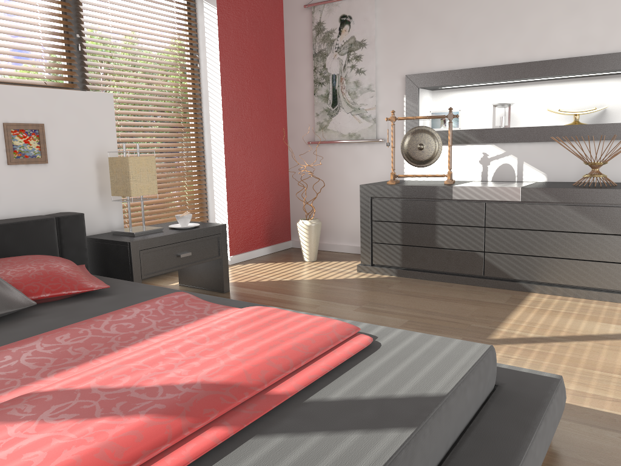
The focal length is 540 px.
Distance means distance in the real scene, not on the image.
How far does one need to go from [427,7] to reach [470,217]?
5.21 feet

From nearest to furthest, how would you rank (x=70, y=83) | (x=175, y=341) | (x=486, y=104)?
(x=175, y=341)
(x=70, y=83)
(x=486, y=104)

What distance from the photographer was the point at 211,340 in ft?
4.73

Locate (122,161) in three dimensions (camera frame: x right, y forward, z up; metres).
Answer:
(-0.99, 2.85, 0.38)

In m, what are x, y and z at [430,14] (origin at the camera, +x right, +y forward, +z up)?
(0.85, 3.79, 1.53)

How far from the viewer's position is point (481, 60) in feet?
11.9

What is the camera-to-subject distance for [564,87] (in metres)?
3.60

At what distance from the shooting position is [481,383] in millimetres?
1386

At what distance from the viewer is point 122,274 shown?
276 centimetres

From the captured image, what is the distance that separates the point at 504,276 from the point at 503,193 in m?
0.50

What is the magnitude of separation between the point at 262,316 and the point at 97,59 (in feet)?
7.80

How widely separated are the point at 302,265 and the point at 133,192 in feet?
5.00

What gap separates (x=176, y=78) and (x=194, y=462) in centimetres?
330

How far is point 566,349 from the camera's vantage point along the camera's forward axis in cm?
225

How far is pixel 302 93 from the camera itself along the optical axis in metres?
4.47

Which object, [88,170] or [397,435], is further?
[88,170]

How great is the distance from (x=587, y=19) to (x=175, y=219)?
2971mm

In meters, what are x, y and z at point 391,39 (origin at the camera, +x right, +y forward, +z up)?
(0.60, 3.98, 1.43)

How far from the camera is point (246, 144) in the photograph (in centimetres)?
418

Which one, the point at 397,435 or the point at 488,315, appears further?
the point at 488,315

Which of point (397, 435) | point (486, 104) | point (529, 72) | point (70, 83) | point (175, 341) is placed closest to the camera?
point (397, 435)

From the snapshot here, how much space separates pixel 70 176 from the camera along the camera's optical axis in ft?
9.42

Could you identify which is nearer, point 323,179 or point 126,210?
point 126,210
